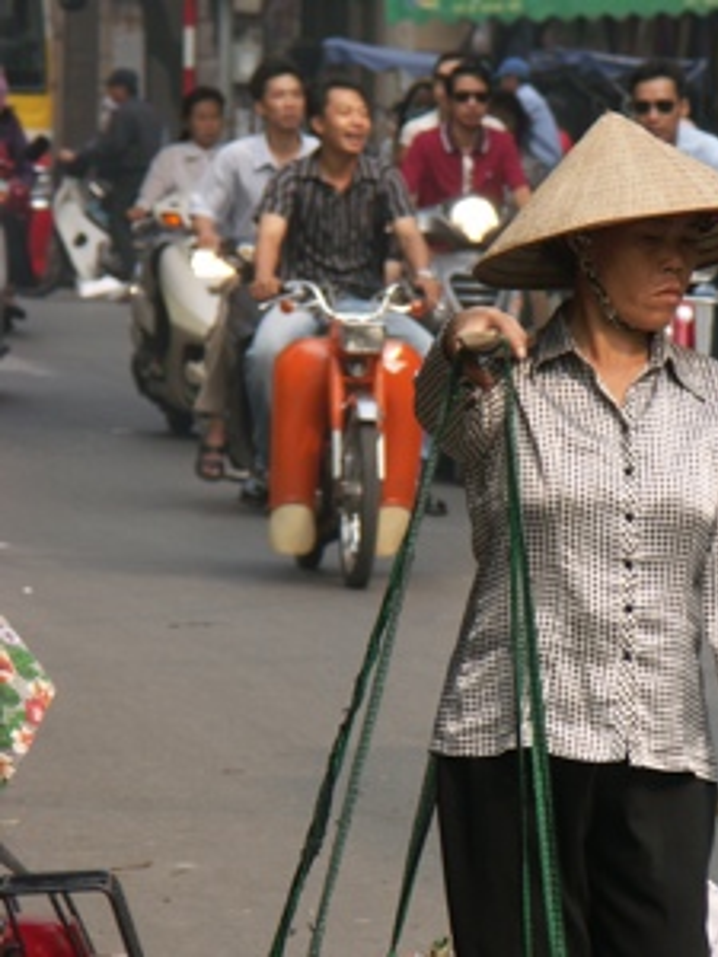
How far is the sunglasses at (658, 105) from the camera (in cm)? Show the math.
Endpoints: (632, 107), (675, 104)
Real size ~ 14.8 cm
Apparent size = sqrt((675 - 632)**2 + (107 - 104)**2) = 43 px
Focal length ~ 7350 px
Distance = focal length * real size / apparent size = 7350 * 14.8 / 43 = 2529.8 cm
